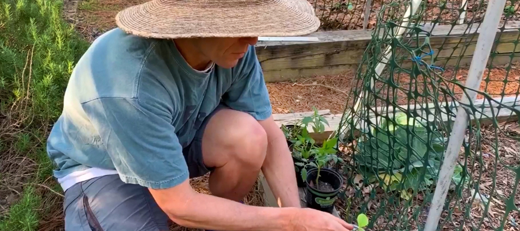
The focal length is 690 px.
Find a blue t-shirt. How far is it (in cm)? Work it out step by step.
Location: (145, 108)
Edges: (48, 137), (262, 75)
Apparent size = √((262 − 48)² + (137 − 75)²) = 223 px
Actual size ≈ 47.6 cm
Depth = focal length × actual size ÷ apparent size = 690 × 47.6 ÷ 223 = 147.3 cm
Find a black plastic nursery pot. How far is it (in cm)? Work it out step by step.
Location: (320, 194)
Edges: (319, 209), (327, 168)
Apparent size = √((327 − 319)² + (209 − 168)²) = 42 px
Actual size ≈ 11.6 cm
Depth = focal length × actual size ÷ apparent size = 690 × 11.6 ÷ 42 = 190.6 cm
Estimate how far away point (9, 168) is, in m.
2.04
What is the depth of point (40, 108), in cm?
208.1
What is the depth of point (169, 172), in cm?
147.1
